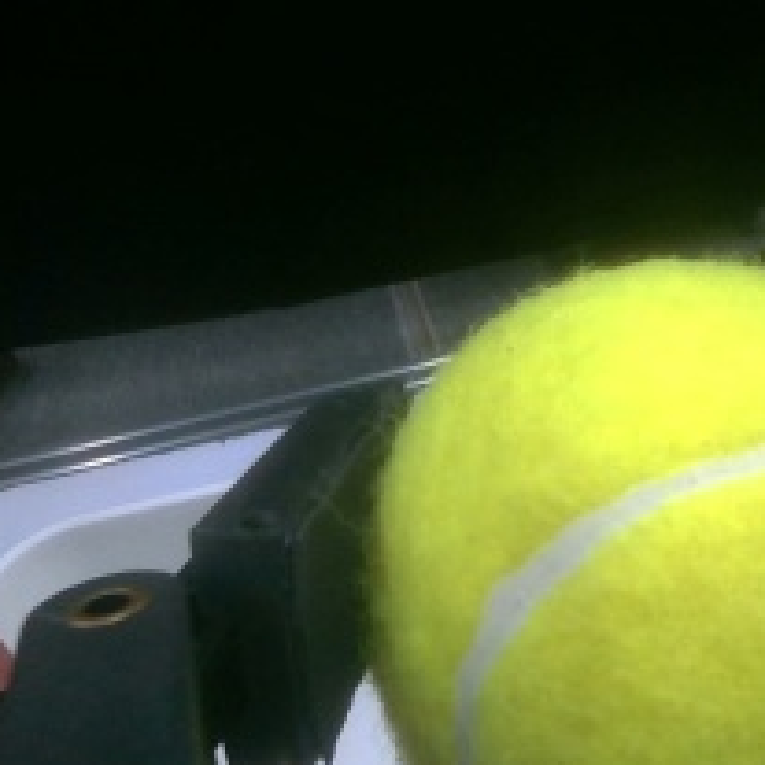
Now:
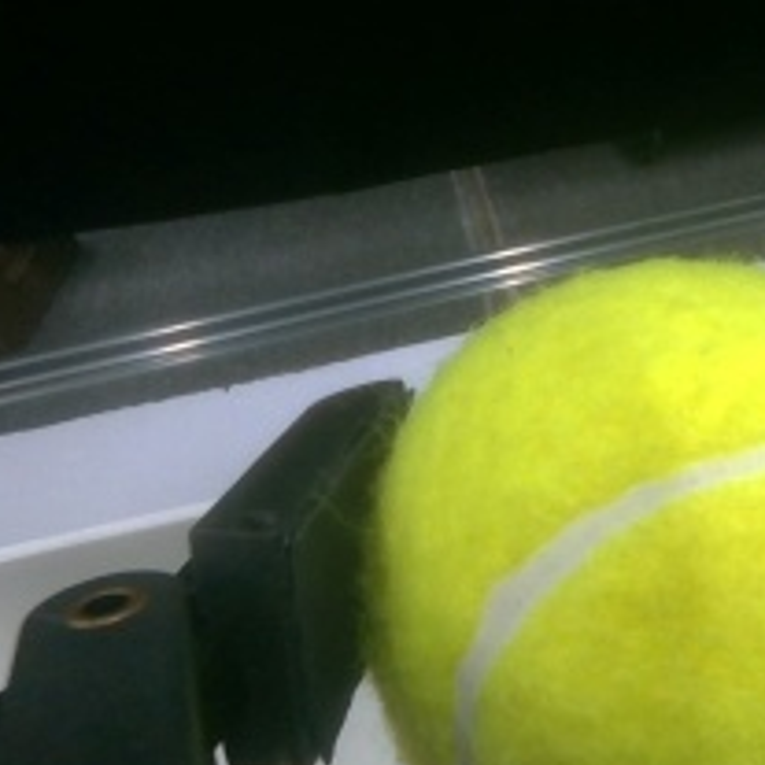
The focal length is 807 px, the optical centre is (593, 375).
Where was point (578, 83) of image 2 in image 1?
[510, 203]
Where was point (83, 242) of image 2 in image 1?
[22, 358]
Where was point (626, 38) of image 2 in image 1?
[553, 164]
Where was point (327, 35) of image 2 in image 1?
[277, 162]
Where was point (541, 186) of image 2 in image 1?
[477, 298]
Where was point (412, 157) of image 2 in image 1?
[354, 271]
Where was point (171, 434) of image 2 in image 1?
[178, 485]
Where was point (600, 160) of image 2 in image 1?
[532, 273]
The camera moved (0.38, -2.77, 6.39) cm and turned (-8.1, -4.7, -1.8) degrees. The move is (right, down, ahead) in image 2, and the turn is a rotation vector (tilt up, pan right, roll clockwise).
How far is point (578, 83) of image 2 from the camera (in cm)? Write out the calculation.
Match in image 1: (510, 203)
Lens distortion: small
Corrected for the turn = (510, 203) rotated by (8.1, 4.7, 1.8) degrees = (582, 79)
Shift in x = 582 - 578 = 4 px, too small to triangulate
Estimated depth ≈ 114.1 cm
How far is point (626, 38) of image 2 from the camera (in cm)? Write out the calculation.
Match in image 1: (553, 164)
Lens distortion: small
Corrected for the turn = (553, 164) rotated by (8.1, 4.7, 1.8) degrees = (628, 36)
Shift in x = 628 - 626 = 2 px, too small to triangulate
Estimated depth ≈ 110.1 cm
